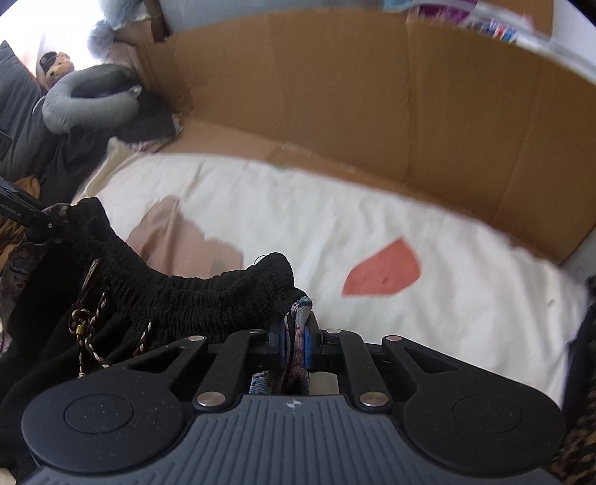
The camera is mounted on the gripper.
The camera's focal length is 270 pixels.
3D distance between the point at (416, 463) and the grey neck pillow at (89, 101) (inches) = 28.2
3D distance between the point at (332, 347) and the point at (173, 264) (inches) = 9.8
3D distance between the point at (146, 400) and the point at (163, 144) (inches) = 23.7
3D distance between the point at (410, 296) and the point at (159, 33) (inches) = 27.5
nearer the camera, the point at (410, 296) or the grey neck pillow at (89, 101) = point at (410, 296)
the point at (146, 400)-to-point at (332, 347) depth gap (inches) = 1.7
distance camera to the point at (159, 33) (inches) = 16.6
